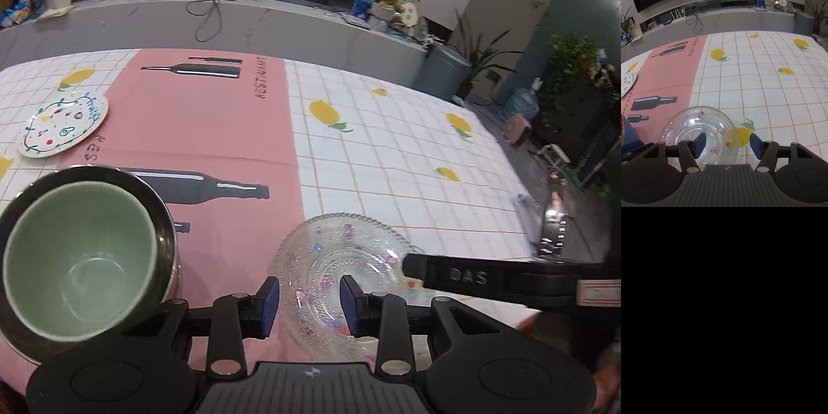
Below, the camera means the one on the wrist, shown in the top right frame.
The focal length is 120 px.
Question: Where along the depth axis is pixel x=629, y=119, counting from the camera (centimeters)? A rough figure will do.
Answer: 26 centimeters

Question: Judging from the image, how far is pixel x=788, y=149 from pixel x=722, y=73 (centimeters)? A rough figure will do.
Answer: 26 centimeters

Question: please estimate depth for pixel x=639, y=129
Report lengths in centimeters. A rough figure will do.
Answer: 24 centimeters

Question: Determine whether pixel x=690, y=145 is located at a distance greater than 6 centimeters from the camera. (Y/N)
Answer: Y

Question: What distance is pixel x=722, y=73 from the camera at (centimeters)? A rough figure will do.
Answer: 31 centimeters

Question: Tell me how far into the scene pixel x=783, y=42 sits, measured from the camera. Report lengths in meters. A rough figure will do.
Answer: 0.38 meters

